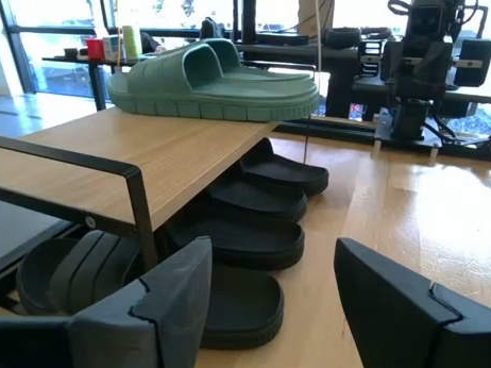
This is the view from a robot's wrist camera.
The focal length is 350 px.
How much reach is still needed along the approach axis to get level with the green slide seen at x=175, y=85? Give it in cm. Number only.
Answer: 28.5
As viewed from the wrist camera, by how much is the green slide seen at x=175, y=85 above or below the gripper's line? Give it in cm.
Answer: 4.0 up
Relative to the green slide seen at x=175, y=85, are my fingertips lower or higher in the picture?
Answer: lower
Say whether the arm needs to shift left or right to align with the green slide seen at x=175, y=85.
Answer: left
